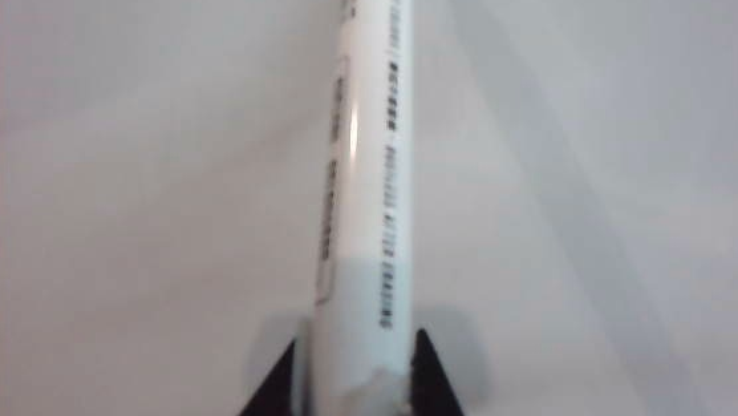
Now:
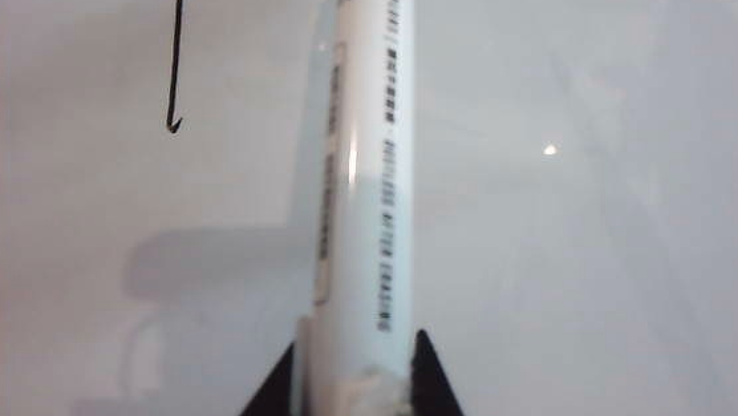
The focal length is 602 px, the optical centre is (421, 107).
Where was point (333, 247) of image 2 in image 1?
moved
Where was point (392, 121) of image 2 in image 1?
moved
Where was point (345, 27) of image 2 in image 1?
moved
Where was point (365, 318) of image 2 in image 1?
moved
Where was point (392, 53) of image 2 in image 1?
moved
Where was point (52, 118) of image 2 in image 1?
[184, 112]
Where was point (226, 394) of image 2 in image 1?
out of view
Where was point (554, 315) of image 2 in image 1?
out of view
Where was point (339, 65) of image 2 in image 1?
moved
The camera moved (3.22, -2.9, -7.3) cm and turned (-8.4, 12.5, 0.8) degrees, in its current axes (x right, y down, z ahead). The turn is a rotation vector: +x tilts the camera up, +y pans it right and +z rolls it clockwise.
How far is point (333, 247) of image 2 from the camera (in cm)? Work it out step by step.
Match in image 1: it moved, so can't triangulate
Depth: about 9.2 cm
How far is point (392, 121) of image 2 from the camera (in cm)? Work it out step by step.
Match in image 1: it moved, so can't triangulate
Depth: about 10.2 cm
